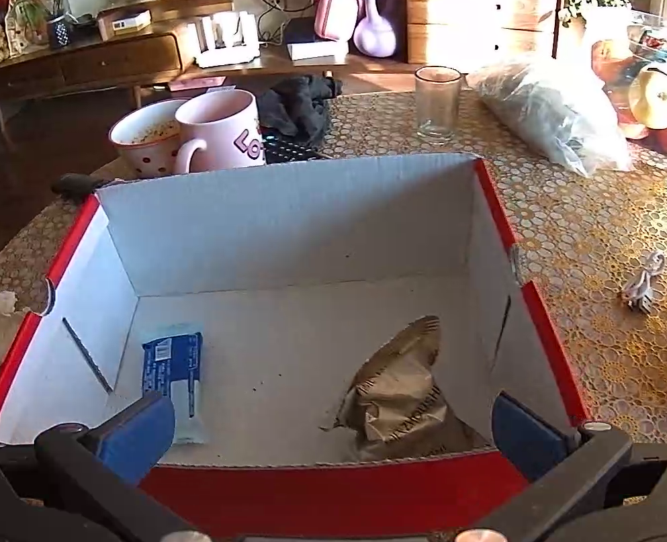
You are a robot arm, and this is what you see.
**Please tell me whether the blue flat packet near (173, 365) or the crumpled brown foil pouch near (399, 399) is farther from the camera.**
The blue flat packet sits farther back.

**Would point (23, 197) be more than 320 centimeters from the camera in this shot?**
No.

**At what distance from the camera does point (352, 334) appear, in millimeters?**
Close to 363 millimeters.

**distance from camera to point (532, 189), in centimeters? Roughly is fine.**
It's roughly 49 centimeters from the lens.

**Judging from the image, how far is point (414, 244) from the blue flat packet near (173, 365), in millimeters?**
Around 197 millimeters.

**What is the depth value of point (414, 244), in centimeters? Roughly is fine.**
It's 38 centimeters away.

